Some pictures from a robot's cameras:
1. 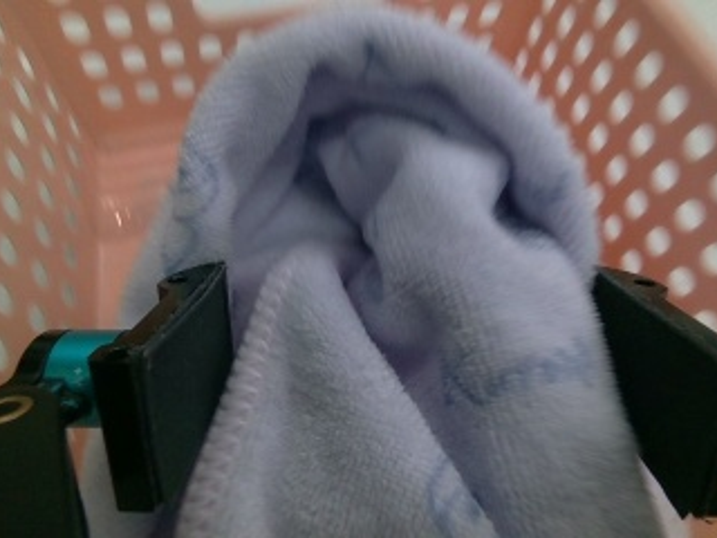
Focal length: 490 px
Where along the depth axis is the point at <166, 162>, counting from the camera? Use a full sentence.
From the viewpoint of this photo, the point at <166, 162> is 0.240 m away.

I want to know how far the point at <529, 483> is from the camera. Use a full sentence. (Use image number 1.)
The range from the camera to the point at <529, 483> is 0.074 m.

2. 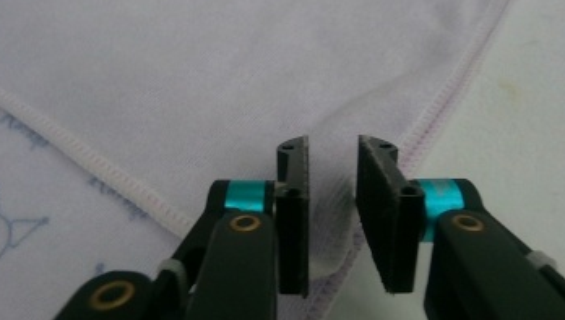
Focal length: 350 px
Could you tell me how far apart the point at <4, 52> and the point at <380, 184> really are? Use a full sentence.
The point at <4, 52> and the point at <380, 184> sit about 0.175 m from each other.

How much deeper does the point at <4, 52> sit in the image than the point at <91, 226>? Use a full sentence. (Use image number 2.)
The extra depth of the point at <4, 52> over the point at <91, 226> is 0.042 m.

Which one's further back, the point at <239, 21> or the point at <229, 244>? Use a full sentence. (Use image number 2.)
In terms of distance to the camera, between the point at <239, 21> and the point at <229, 244> the larger belongs to the point at <239, 21>.

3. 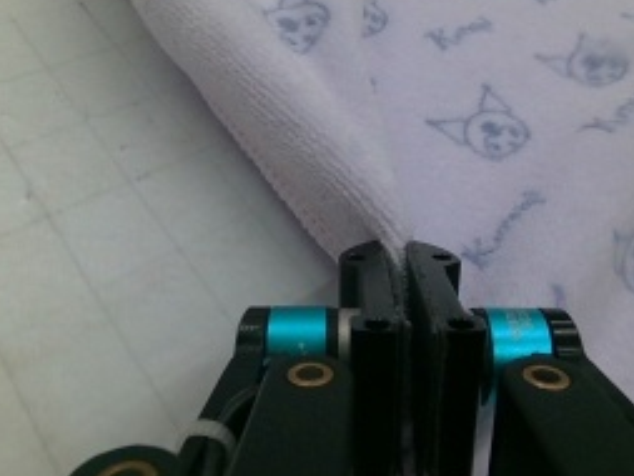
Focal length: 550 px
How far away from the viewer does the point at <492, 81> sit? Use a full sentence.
The point at <492, 81> sits 0.168 m from the camera.

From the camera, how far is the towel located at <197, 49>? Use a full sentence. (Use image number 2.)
The towel located at <197, 49> is at a depth of 0.156 m.

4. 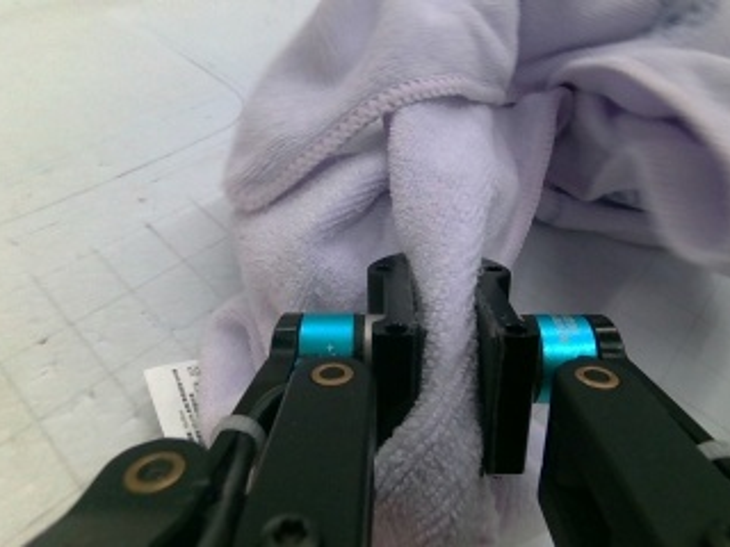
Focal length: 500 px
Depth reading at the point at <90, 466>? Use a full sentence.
The point at <90, 466> has a depth from the camera of 0.127 m.

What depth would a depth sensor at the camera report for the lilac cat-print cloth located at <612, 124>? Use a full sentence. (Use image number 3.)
The photo places the lilac cat-print cloth located at <612, 124> at a depth of 0.162 m.

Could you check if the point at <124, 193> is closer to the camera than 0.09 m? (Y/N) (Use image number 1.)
N

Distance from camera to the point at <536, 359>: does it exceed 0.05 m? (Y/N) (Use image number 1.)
Y

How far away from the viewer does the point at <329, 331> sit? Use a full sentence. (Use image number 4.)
The estimated depth of the point at <329, 331> from the camera is 0.085 m.

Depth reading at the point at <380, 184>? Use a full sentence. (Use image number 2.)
Along the camera's viewing axis, the point at <380, 184> is 0.079 m out.

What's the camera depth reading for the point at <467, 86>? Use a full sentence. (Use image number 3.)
From the lens, the point at <467, 86> is about 0.165 m away.

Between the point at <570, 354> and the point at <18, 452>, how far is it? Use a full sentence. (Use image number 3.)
distance from the point at <18, 452> to the point at <570, 354> is roughly 0.094 m

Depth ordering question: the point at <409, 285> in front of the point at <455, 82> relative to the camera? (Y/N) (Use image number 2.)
Y

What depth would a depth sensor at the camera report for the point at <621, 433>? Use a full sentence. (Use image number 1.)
In camera coordinates, the point at <621, 433> has a depth of 0.079 m.

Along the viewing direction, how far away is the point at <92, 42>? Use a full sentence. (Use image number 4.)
The point at <92, 42> lies at roughly 0.274 m from the camera.

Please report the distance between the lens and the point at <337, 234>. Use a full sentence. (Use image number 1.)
The depth of the point at <337, 234> is 0.110 m.

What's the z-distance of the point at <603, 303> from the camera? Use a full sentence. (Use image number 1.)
The range from the camera to the point at <603, 303> is 0.091 m.

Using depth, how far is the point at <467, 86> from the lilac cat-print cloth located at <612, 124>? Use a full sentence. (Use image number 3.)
From the point at <467, 86> to the lilac cat-print cloth located at <612, 124> it is 0.045 m.

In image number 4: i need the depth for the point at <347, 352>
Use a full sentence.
The depth of the point at <347, 352> is 0.083 m.

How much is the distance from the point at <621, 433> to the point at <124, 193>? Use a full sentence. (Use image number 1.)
The segment joining the point at <621, 433> and the point at <124, 193> has a length of 0.227 m.

